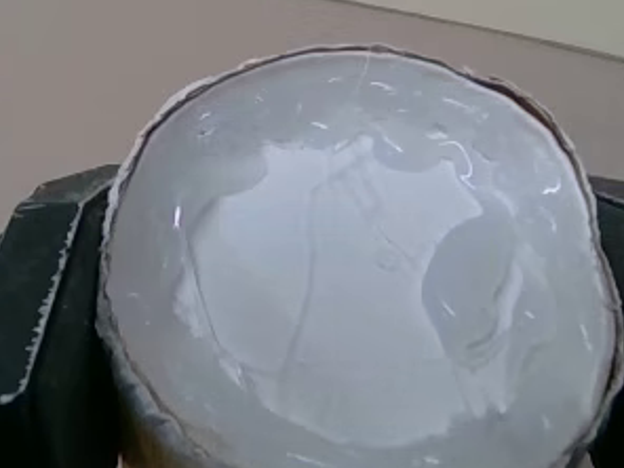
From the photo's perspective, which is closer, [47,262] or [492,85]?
[47,262]

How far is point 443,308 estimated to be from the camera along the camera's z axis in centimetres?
7.7

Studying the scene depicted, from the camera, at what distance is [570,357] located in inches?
2.89

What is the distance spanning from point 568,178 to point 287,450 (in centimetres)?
3.8

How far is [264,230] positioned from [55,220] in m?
0.020

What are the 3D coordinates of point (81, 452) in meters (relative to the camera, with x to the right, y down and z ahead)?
(-0.019, 0.017, 0.068)

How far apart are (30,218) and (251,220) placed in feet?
0.068

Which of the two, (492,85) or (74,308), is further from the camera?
(492,85)

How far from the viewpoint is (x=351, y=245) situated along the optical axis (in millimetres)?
81

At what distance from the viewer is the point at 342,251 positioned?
0.263 ft

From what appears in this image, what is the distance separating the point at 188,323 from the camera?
0.242 feet

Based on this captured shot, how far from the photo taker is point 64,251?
72 millimetres

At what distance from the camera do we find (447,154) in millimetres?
86

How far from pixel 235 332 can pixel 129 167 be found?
20 mm

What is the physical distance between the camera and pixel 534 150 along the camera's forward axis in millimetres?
85

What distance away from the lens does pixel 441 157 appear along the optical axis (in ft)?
0.282

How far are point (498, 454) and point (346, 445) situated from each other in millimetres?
13

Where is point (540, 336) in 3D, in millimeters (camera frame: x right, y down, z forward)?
(20, 9, 75)

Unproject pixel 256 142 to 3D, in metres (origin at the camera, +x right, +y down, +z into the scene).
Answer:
(-0.006, -0.010, 0.086)
